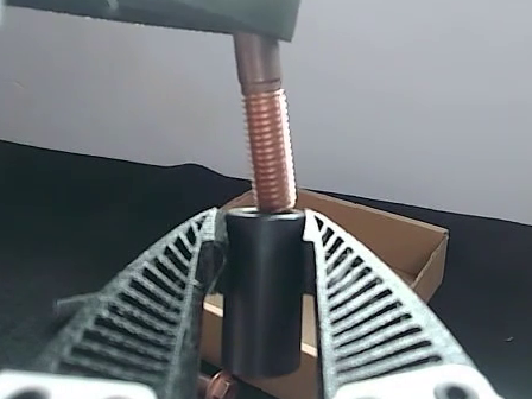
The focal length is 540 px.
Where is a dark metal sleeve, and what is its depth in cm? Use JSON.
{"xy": [263, 287], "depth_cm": 12.4}
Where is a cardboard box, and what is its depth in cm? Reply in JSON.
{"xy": [411, 246], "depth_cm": 39.0}
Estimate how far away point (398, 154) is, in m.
0.496
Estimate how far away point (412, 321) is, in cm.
9.3
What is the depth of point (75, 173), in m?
0.592
